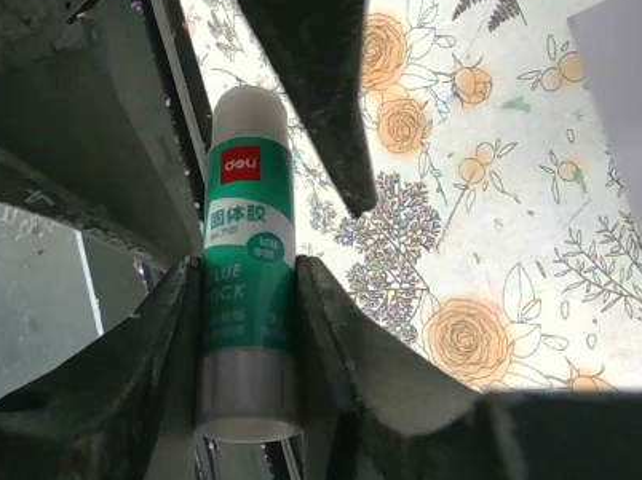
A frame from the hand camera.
1. I'm about to grab the glue stick @ (245,394). How wide is it, in centimeters? Number only.
1.8
2. How far back from the lens is the glue stick @ (245,394), in centimeters? Number only.
11.8
